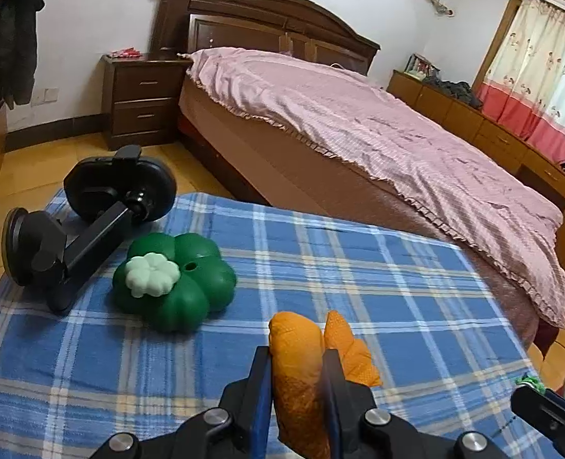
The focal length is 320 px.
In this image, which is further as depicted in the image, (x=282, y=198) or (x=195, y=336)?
(x=282, y=198)

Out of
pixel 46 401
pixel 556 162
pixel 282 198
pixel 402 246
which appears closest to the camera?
pixel 46 401

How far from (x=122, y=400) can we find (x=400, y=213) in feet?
2.583

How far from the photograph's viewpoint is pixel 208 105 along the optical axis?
1.395 m

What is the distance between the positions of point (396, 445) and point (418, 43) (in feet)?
13.197

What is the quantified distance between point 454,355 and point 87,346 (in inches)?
12.38

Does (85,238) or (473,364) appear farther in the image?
(473,364)

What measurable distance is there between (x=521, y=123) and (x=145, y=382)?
3.431 meters

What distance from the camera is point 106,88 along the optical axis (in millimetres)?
1460

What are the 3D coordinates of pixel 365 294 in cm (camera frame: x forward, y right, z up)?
(29.5, 8.1, -6.2)

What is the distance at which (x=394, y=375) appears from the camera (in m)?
0.222

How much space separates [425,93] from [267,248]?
334.0 cm

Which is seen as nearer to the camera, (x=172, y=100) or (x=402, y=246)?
(x=402, y=246)

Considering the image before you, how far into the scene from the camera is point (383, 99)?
220.7 centimetres

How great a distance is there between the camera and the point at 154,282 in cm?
19.0

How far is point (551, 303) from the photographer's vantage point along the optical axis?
555 millimetres

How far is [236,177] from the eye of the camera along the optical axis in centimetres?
136.6

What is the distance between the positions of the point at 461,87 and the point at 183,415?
11.492 feet

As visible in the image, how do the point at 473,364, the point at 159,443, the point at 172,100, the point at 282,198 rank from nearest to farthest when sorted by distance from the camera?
the point at 159,443
the point at 473,364
the point at 282,198
the point at 172,100

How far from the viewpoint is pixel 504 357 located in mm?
267

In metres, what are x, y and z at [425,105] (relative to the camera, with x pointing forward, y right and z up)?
(2.917, 1.461, 1.357)

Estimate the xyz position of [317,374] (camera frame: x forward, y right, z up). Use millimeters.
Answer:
(104, 12, -51)

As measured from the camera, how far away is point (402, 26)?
2704mm
